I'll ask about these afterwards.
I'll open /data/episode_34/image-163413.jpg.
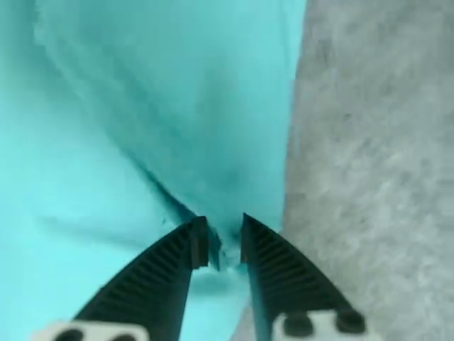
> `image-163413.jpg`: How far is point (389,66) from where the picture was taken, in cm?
13.8
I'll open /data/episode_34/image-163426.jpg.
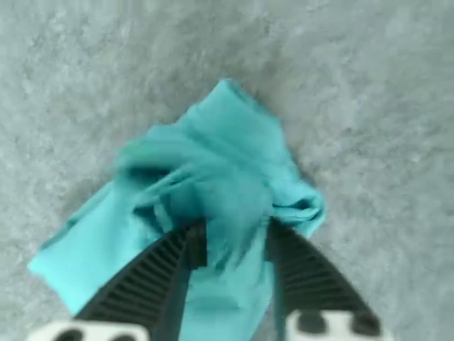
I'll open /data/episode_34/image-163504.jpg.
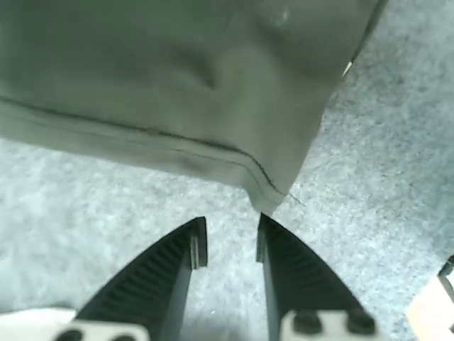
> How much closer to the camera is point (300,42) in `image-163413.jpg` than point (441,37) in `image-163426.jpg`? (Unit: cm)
5.0
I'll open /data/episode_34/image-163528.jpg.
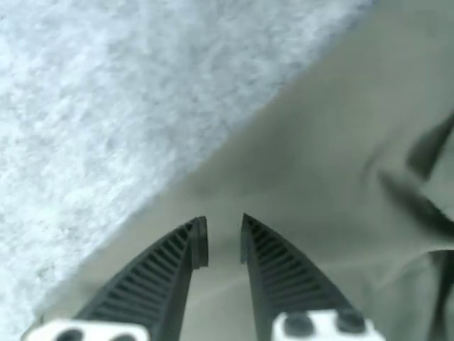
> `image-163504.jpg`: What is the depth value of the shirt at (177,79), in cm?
15.2
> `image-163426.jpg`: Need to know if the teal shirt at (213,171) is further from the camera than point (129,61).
No
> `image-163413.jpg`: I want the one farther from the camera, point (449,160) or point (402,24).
point (449,160)
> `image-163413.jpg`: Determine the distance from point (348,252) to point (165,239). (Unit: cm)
11.0
